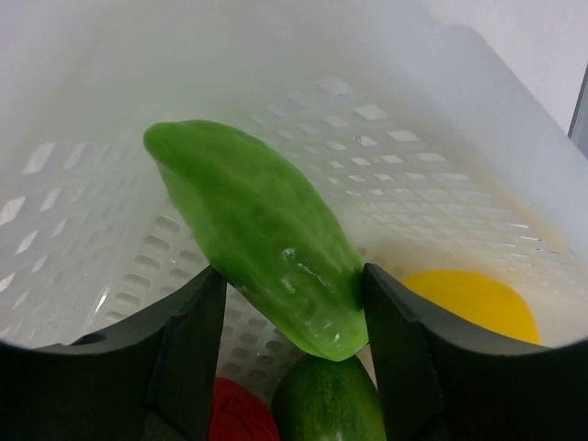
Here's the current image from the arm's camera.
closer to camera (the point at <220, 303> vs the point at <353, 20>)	the point at <220, 303>
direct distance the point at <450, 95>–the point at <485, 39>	3.6 centimetres
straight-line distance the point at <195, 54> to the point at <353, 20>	7.0 centimetres
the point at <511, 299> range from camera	16.9 centimetres
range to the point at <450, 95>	18.7 centimetres
